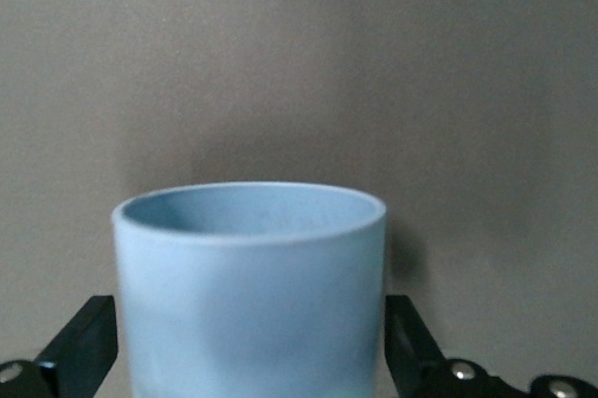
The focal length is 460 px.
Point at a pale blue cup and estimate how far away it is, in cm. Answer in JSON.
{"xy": [251, 278], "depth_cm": 11.0}
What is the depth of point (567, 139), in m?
0.172
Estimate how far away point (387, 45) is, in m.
0.180
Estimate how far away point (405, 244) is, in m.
0.176
